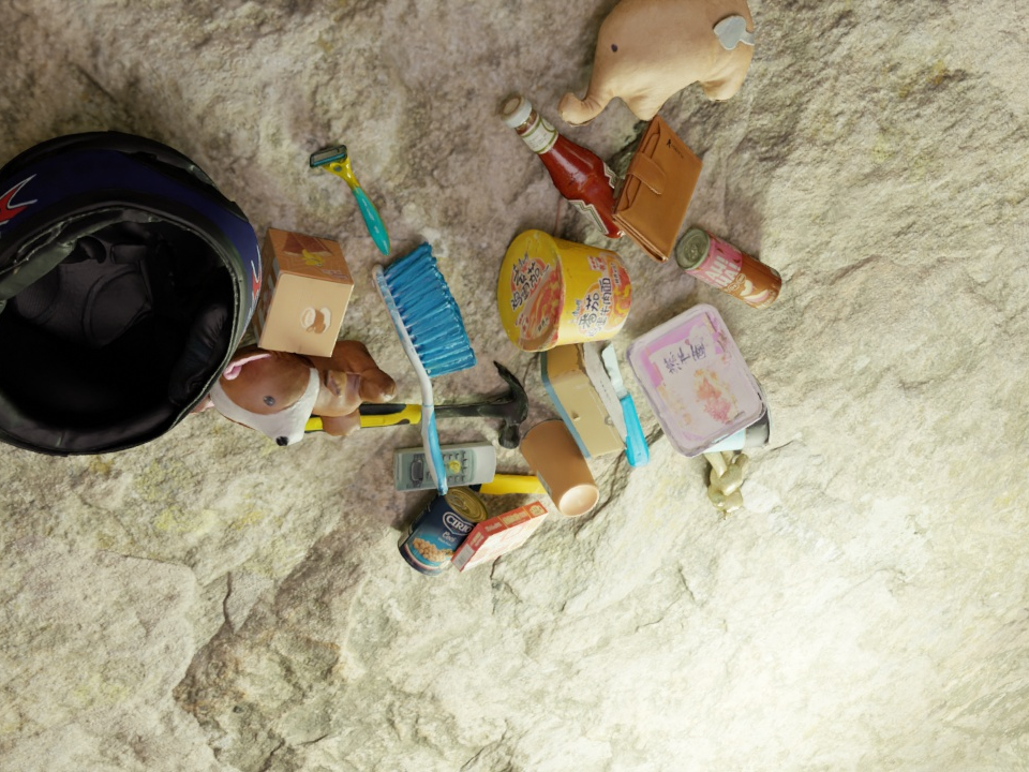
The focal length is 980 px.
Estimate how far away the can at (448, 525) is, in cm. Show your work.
Opposite edges: (474, 491), (411, 567)
True size ~ 13.2 cm
Apparent size = sqrt((474 - 411)**2 + (567 - 491)**2) = 99 px
Depth = focal length * true size / apparent size = 980 * 13.2 / 99 = 130.7 cm
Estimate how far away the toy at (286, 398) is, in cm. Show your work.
Opposite edges: (201, 405), (396, 392)
True size ~ 21.2 cm
Apparent size = sqrt((396 - 201)**2 + (405 - 392)**2) = 195 px
Depth = focal length * true size / apparent size = 980 * 21.2 / 195 = 106.5 cm
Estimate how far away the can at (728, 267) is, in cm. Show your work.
Opposite edges: (677, 242), (778, 295)
True size ~ 14.4 cm
Apparent size = sqrt((778 - 677)**2 + (295 - 242)**2) = 114 px
Depth = focal length * true size / apparent size = 980 * 14.4 / 114 = 123.8 cm
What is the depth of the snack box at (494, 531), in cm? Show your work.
Opposite edges: (452, 559), (547, 511)
True size ~ 14.6 cm
Apparent size = sqrt((547 - 452)**2 + (559 - 511)**2) = 106 px
Depth = focal length * true size / apparent size = 980 * 14.6 / 106 = 135.0 cm
